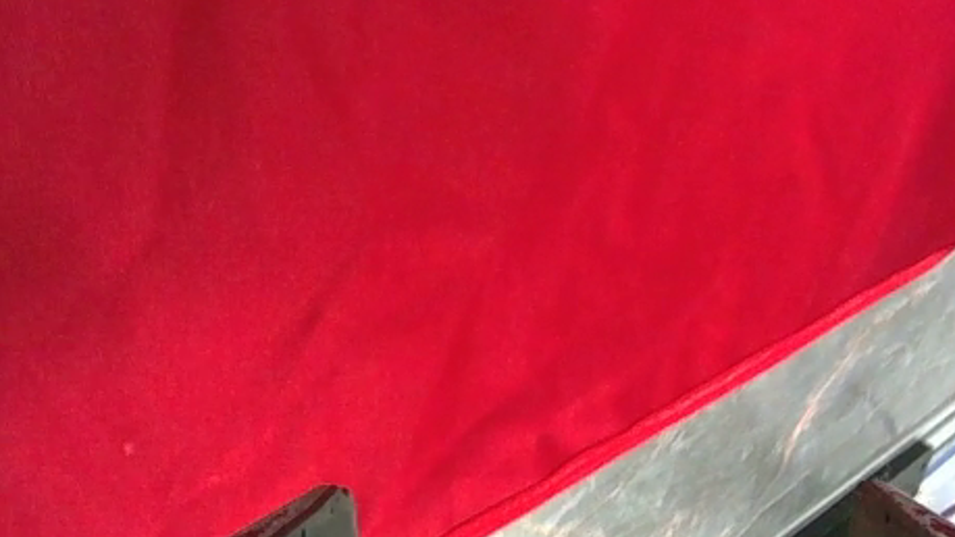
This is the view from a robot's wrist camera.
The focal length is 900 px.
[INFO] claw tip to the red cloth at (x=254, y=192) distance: 3 in
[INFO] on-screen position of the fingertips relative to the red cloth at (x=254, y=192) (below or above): below
